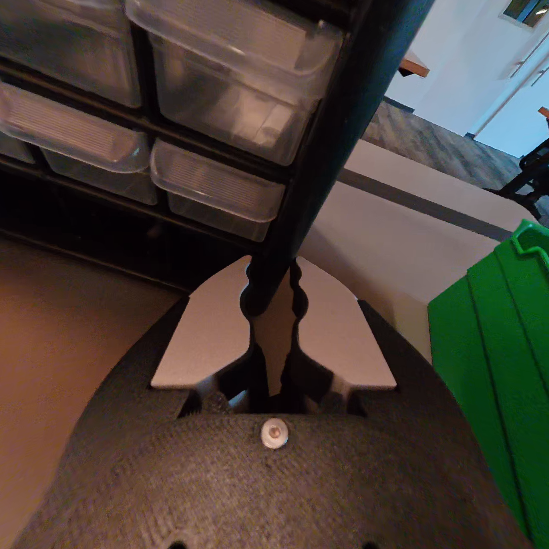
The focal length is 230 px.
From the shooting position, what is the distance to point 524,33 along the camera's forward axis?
286.2 cm

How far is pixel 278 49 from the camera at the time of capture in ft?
0.196

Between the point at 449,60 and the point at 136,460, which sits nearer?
the point at 136,460

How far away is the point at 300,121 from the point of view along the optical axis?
7.4 centimetres

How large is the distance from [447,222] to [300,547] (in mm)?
434

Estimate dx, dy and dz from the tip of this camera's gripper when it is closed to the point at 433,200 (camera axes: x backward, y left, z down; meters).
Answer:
(-0.245, -0.270, -0.116)

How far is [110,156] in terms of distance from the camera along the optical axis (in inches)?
3.55

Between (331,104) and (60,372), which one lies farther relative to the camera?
(60,372)

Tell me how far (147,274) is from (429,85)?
4919 mm

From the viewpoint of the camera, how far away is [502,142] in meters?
3.738

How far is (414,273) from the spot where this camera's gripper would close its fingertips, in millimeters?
198

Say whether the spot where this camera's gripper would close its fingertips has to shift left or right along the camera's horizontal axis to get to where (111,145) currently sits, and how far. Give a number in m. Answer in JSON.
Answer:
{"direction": "left", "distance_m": 0.063}

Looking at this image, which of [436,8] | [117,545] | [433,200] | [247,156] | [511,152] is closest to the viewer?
[117,545]

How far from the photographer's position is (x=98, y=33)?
68 mm

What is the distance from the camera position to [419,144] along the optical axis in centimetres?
290.7

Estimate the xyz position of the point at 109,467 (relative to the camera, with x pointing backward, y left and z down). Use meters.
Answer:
(-0.045, 0.032, 0.037)

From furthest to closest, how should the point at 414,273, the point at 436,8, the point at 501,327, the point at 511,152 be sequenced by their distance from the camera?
1. the point at 511,152
2. the point at 436,8
3. the point at 414,273
4. the point at 501,327

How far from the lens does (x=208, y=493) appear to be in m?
0.042

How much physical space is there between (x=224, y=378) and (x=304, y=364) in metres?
0.024

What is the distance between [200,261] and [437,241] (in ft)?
1.054

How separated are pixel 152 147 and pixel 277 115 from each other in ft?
0.174

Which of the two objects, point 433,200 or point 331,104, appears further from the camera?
point 433,200

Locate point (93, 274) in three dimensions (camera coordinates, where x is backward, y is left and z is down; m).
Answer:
(-0.161, 0.127, 0.000)

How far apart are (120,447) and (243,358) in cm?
3.4

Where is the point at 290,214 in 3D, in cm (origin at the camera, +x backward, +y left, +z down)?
(-9.4, -0.6, -2.5)

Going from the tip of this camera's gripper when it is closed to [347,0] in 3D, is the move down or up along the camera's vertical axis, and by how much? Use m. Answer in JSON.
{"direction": "up", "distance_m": 0.053}

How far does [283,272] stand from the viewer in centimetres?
12.4
